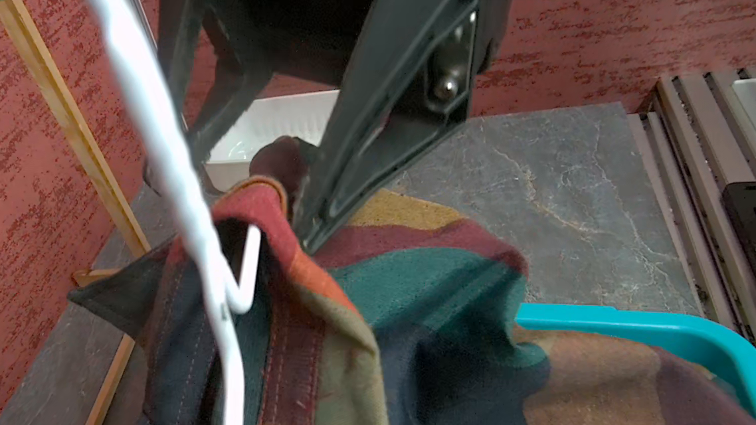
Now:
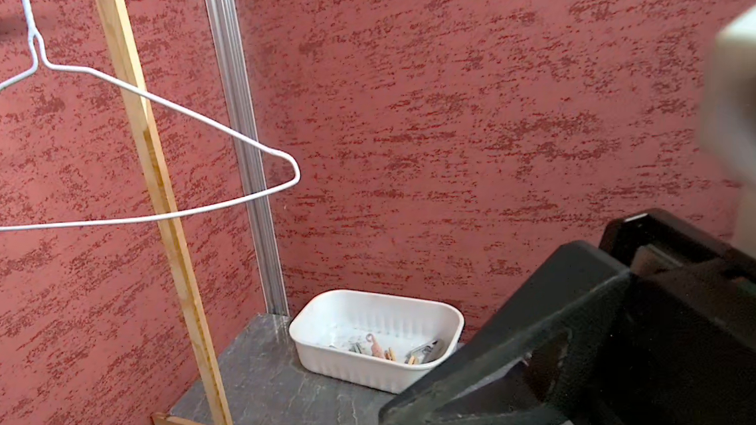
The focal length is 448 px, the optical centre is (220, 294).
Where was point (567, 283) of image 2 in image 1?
moved
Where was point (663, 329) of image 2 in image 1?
moved
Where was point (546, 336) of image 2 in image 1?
moved
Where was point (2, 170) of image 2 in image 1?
out of view
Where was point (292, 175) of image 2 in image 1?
out of view
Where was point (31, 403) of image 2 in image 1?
out of view
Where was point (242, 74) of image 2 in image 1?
out of view
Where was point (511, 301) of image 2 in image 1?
moved
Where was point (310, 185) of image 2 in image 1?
out of view
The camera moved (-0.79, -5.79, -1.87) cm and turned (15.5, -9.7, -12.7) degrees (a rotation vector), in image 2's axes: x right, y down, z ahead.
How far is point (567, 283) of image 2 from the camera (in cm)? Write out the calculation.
Same point in image 1: it moved, so can't triangulate
Depth by eye ≈ 12.9 cm
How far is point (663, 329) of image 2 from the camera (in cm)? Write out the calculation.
Same point in image 1: it moved, so can't triangulate
Depth by eye ≈ 12.0 cm
